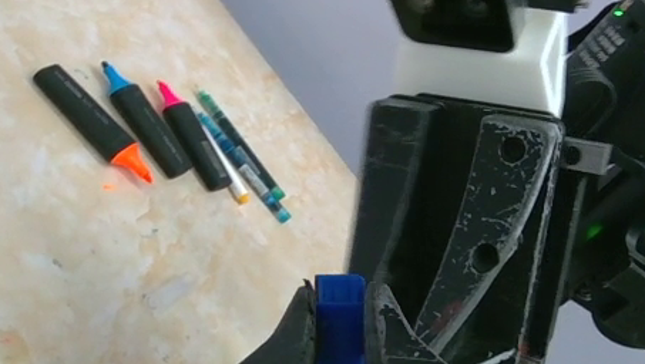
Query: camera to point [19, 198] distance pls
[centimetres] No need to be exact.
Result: 36 centimetres
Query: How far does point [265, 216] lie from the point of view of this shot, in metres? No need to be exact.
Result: 0.52 metres
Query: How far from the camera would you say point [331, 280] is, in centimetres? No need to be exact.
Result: 15 centimetres
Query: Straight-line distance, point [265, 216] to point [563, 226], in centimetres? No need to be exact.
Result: 34 centimetres
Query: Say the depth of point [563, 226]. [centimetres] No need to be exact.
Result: 20 centimetres
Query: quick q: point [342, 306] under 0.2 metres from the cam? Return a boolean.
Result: True
